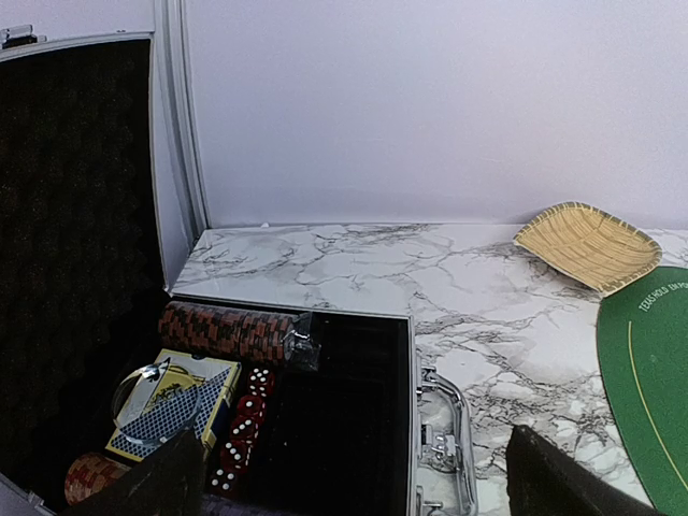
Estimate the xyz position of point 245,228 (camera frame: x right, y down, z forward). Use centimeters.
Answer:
(-13.5, -4.7, 45.4)

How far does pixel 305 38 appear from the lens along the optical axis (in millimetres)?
360

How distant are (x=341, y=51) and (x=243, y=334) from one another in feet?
1.078

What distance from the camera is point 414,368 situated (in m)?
0.225

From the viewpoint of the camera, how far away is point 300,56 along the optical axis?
372mm

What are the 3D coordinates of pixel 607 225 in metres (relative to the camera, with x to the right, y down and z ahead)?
(0.372, -0.058, 0.432)

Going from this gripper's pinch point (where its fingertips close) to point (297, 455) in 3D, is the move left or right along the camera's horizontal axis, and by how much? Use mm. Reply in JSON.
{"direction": "left", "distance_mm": 32}

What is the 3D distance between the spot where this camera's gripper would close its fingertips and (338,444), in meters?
0.118

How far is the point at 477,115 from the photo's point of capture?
0.414 metres

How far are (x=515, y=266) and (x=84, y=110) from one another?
41.7 cm

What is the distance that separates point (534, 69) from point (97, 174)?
0.478m

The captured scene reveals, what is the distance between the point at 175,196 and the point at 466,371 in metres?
0.383

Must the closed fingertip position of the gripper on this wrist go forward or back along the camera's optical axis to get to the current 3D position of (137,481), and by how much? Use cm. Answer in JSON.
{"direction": "back", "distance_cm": 3.1}

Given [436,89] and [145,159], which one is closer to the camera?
[145,159]

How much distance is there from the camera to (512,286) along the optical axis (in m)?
0.353

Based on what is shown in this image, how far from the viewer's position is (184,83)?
1.212 feet

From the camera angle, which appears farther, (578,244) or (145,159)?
(578,244)

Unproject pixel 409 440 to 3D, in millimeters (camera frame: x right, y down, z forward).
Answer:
(32, 96, 183)

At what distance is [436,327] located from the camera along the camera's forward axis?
304 mm

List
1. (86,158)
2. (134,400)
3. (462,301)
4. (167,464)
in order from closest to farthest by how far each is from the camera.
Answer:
(167,464), (86,158), (134,400), (462,301)

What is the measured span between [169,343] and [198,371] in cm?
3.9

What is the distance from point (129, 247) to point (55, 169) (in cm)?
9.8

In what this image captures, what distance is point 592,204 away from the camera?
1.579 feet

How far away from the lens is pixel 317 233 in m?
0.441

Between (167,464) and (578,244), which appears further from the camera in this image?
(578,244)

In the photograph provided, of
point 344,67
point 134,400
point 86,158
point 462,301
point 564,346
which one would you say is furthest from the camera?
point 344,67

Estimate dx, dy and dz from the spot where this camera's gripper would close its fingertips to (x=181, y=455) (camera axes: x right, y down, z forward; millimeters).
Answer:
(-46, -2, -12)
